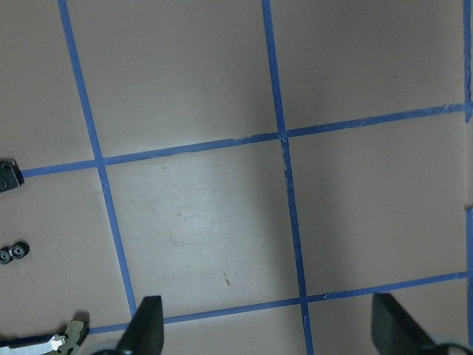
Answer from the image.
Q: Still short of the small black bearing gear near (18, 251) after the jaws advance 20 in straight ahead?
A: nope
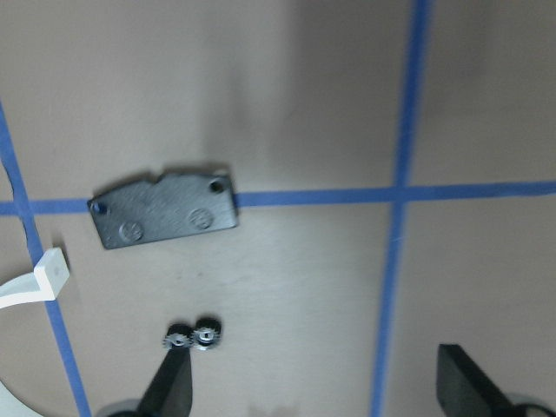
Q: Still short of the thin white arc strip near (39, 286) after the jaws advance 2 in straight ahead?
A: yep
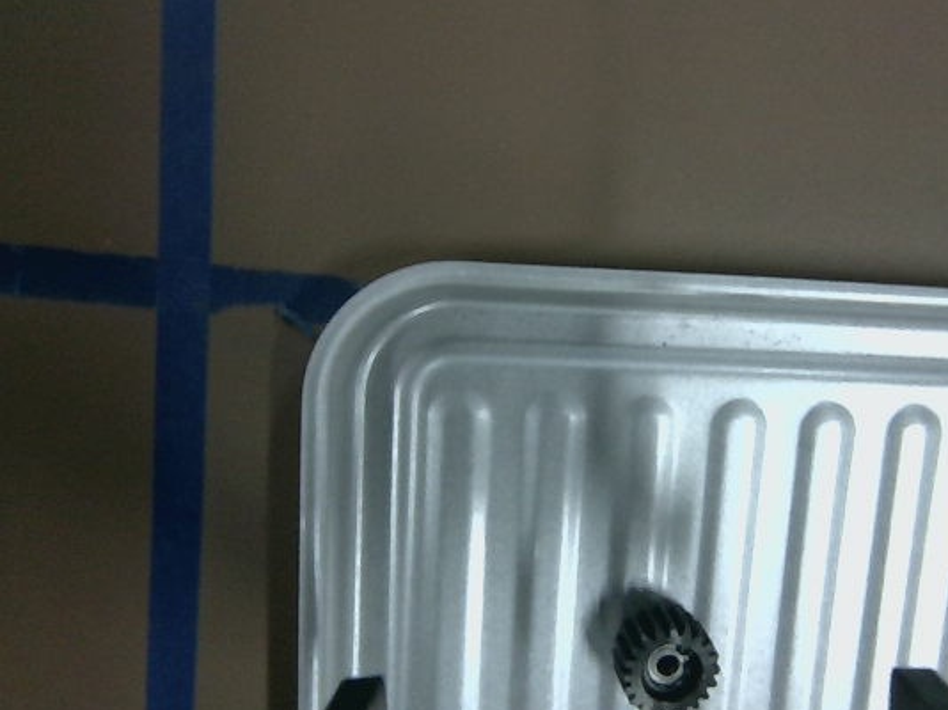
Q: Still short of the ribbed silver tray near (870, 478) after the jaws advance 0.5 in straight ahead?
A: yep
